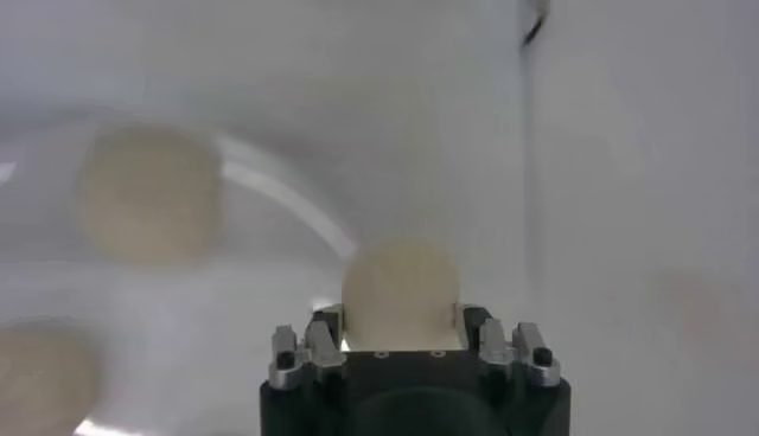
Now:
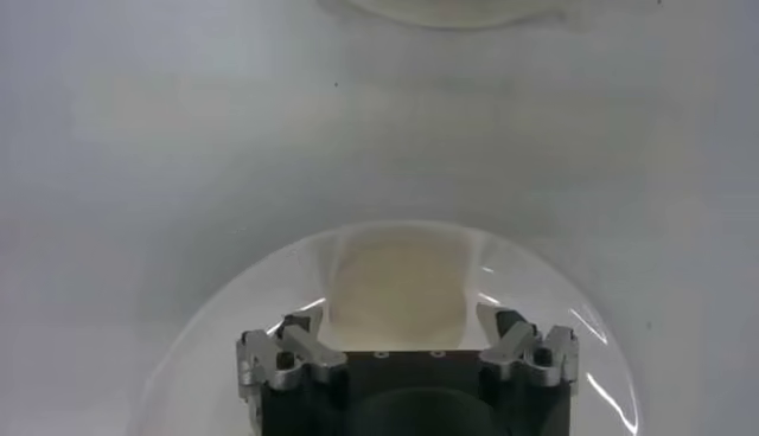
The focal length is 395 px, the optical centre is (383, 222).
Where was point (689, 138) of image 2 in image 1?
[426, 65]
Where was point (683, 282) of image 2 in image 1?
[429, 180]
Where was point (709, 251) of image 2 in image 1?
[448, 156]
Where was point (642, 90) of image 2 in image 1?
[386, 24]
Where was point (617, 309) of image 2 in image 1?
[375, 200]
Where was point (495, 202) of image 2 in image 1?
[259, 101]
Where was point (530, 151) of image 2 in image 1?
[291, 61]
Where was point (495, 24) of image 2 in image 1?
out of view
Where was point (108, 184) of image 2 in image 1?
out of view
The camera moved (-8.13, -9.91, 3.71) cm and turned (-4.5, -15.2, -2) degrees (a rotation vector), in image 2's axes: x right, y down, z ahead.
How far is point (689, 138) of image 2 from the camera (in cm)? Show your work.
Match in image 1: (426, 65)
Lens distortion: small
With the camera's turn undone = (426, 65) rotated by (4.5, 15.2, 2) degrees = (549, 19)
Parallax in x = 549 - 689 = -140 px
Pixels from centre = 549 - 383 = 166 px
Depth = (focal length * move right - pixels from centre * move ahead) / parallax = (395 * (-8.13) - 166 * 3.71) / (-140) = (-3211.35 - 615.86) / (-140) = -3827.21 / (-140) = 27.3 cm
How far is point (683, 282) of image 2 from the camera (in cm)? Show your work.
Match in image 1: (429, 180)
Lens distortion: small
With the camera's turn undone = (429, 180) rotated by (4.5, 15.2, 2) degrees = (545, 148)
Parallax in x = 545 - 683 = -138 px
Pixels from centre = 545 - 383 = 162 px
Depth = (focal length * move right - pixels from centre * move ahead) / parallax = (395 * (-8.13) - 162 * 3.71) / (-138) = (-3211.35 - 601.02) / (-138) = -3812.37 / (-138) = 27.6 cm
